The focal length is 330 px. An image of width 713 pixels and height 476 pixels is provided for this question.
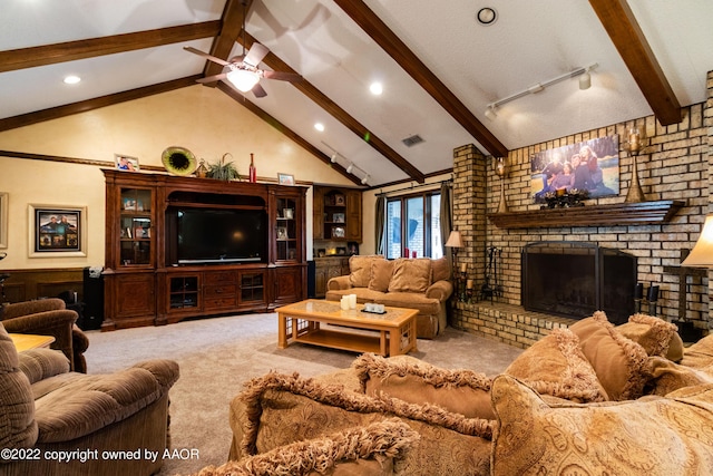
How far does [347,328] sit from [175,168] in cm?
356

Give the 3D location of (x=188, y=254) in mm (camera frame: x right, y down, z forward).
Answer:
(-2552, 254, 5012)

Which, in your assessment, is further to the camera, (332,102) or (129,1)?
(332,102)

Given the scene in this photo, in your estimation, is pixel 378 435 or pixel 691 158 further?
pixel 691 158

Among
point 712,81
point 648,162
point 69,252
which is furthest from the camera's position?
point 69,252

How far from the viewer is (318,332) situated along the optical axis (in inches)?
151

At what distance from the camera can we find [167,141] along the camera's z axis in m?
5.20

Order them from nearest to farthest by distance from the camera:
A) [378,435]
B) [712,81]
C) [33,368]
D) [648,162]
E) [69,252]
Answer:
[378,435] → [33,368] → [712,81] → [648,162] → [69,252]

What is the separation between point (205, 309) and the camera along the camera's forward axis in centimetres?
496

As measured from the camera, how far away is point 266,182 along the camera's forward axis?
19.6ft

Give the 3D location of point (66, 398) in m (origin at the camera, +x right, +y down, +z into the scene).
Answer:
(-1.16, 0.64, 1.32)

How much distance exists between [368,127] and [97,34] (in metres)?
3.33

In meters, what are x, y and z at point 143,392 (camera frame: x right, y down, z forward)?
(-0.94, 0.68, 1.45)

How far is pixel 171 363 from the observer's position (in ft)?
5.41

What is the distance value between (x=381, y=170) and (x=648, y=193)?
3928 millimetres

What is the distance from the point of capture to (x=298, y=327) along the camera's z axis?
3.91 m

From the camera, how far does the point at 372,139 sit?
5.32 meters

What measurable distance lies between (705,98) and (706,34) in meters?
0.63

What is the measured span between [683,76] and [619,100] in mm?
455

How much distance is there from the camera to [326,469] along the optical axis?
546mm

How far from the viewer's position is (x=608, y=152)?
11.1 feet

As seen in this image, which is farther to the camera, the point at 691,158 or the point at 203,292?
the point at 203,292

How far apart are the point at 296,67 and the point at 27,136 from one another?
144 inches
